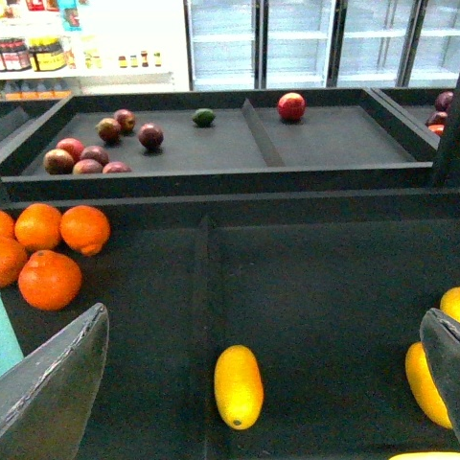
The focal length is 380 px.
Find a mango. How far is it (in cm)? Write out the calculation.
Location: (238, 385)
Endpoints: (239, 345), (239, 430)
Apparent span = 430 - 345 = 85 px
Actual span ~ 10.7 cm
Distance from the camera = focal length * actual span / apparent span = 380 * 10.7 / 85 = 47.8 cm
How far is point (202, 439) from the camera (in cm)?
44.0
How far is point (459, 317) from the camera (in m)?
0.553
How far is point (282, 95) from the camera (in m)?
1.518
